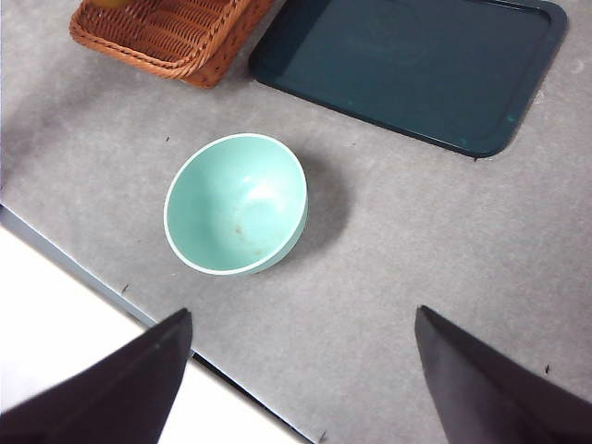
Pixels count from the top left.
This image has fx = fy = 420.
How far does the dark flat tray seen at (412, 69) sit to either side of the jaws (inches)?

3.9 inches to the right

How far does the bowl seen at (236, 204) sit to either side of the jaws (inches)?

2.4 inches to the left

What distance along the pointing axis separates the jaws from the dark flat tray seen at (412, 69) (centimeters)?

30.6 centimeters

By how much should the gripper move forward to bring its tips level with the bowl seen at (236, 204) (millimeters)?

258 millimeters

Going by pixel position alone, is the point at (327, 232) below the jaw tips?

no

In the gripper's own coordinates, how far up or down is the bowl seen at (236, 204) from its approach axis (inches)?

2.1 inches down

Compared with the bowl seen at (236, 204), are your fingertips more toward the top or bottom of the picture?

bottom

